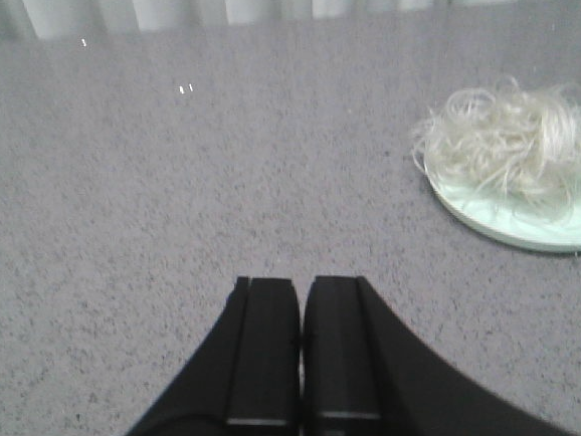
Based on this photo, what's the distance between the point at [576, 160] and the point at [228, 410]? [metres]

0.350

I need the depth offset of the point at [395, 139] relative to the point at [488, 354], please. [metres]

0.168

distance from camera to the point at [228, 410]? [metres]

0.073

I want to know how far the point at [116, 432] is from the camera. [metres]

0.306

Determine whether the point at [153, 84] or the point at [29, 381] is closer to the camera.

point at [29, 381]

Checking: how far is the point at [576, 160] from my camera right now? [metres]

0.344

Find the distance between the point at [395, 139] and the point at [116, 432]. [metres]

0.345

